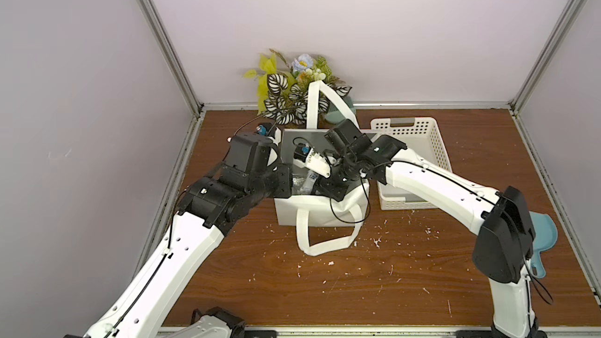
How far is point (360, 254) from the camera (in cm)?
89.0
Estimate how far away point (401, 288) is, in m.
0.839
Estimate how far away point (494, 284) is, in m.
0.568
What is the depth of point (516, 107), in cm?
124.4
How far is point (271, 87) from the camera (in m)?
0.912
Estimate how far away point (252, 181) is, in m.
0.575
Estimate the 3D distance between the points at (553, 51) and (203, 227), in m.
1.104
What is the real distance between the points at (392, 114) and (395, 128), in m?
0.112
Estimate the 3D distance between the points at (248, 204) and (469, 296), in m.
0.617
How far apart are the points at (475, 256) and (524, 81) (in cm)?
86.0
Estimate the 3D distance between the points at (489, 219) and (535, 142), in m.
0.849
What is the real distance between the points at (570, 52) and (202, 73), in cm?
116.3
